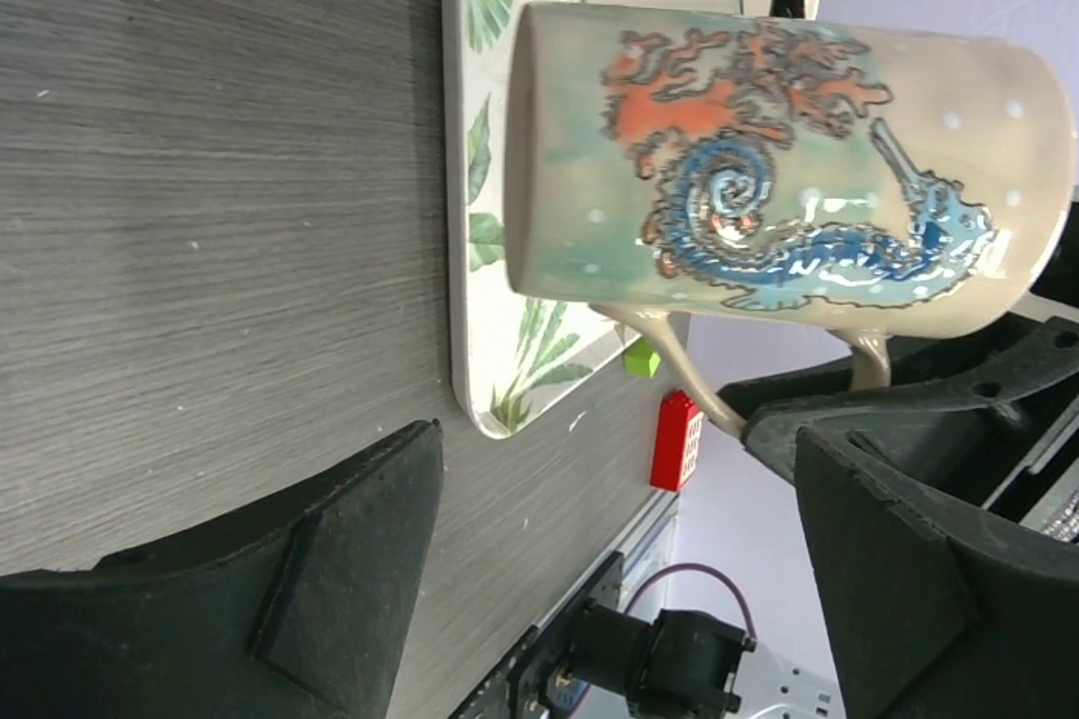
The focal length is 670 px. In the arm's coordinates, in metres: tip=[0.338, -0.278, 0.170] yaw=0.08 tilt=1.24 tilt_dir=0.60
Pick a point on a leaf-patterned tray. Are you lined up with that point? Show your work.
Leaf-patterned tray: pixel (530, 345)
Going straight down, the gripper lands at: (153, 343)
Gap right in the picture ≈ 0.214 m
Gap up in the picture ≈ -0.076 m
Picture right, in the arm's axes = (cos(yaw), sin(yaw)) = (cos(0.08), sin(0.08)) = (0.997, 0.080)
Picture up, in the arm's axes = (-sin(yaw), cos(yaw)) = (-0.080, 0.997)
Move = gap right × picture right + gap up × picture up = 0.214 × (0.997, 0.080) + (-0.076) × (-0.080, 0.997) = (0.219, -0.059) m
Goal = tip + move = (0.338, -0.278) + (0.219, -0.059) = (0.557, -0.337) m
Length of the move = √(0.219² + (-0.059)²) = 0.227 m
Lined up (within 0.02 m)? 0.227 ≥ 0.02, so no
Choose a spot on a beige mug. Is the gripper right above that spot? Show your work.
Beige mug: pixel (775, 168)
Going straight down, the gripper lands at: (153, 343)
Gap right in the picture ≈ 0.035 m
Gap up in the picture ≈ 0.055 m
Picture right, in the arm's axes = (cos(yaw), sin(yaw)) = (cos(0.08), sin(0.08)) = (0.997, 0.080)
Picture up, in the arm's axes = (-sin(yaw), cos(yaw)) = (-0.080, 0.997)
Move = gap right × picture right + gap up × picture up = 0.035 × (0.997, 0.080) + 0.055 × (-0.080, 0.997) = (0.030, 0.058) m
Goal = tip + move = (0.338, -0.278) + (0.030, 0.058) = (0.368, -0.220) m
Length of the move = √(0.030² + 0.058²) = 0.065 m
Lined up (within 0.02 m)? 0.065 ≥ 0.02, so no
